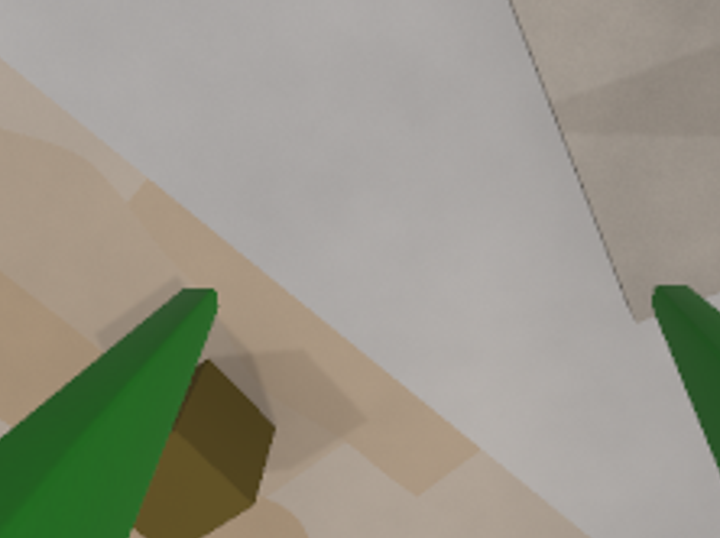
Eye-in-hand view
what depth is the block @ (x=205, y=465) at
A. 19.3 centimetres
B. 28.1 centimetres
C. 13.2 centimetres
A
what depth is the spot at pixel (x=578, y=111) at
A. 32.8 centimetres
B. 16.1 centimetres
B
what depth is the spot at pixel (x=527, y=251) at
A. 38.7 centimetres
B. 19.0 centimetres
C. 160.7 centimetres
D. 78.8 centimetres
B
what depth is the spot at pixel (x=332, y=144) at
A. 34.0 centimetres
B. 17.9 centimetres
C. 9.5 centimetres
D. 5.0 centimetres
B
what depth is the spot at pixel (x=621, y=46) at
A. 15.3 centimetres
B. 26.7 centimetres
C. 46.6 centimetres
A
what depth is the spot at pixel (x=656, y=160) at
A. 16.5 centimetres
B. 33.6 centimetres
A
